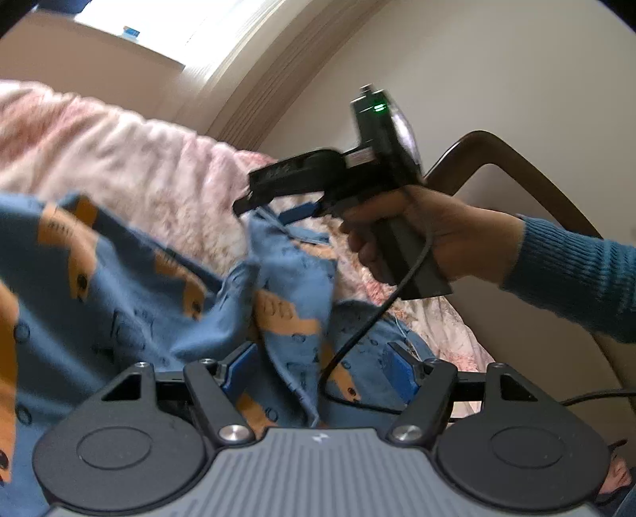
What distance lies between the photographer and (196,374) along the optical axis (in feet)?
0.29

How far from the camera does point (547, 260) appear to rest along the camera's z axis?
204 mm

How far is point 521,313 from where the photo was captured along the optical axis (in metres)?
0.74

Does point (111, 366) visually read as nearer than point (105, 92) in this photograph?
Yes

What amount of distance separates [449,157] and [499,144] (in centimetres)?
20.5

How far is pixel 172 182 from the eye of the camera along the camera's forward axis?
26.6 centimetres

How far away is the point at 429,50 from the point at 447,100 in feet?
1.12

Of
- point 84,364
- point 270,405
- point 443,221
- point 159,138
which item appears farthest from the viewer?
point 159,138

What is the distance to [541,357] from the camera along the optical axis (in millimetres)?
698

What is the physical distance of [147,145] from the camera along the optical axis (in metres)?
0.26

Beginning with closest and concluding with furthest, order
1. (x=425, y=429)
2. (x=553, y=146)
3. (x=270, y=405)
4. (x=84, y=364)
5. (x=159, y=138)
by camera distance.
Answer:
(x=425, y=429), (x=84, y=364), (x=270, y=405), (x=159, y=138), (x=553, y=146)

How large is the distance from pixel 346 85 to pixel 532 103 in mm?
931

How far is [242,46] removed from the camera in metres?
1.06

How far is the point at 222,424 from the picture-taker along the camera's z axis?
0.06 meters

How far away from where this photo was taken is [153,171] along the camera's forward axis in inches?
9.85

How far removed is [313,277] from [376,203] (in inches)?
4.31

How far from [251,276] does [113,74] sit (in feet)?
4.71

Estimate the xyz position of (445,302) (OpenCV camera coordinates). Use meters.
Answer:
(0.326, 0.060, 0.749)

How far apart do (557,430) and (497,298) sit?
2.862ft

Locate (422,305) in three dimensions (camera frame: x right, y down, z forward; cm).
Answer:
(21.1, 5.6, 61.4)

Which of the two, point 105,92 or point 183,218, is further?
point 105,92

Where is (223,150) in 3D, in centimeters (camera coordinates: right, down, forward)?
(-14.6, -18.9, 38.7)

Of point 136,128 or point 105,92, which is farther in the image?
point 105,92
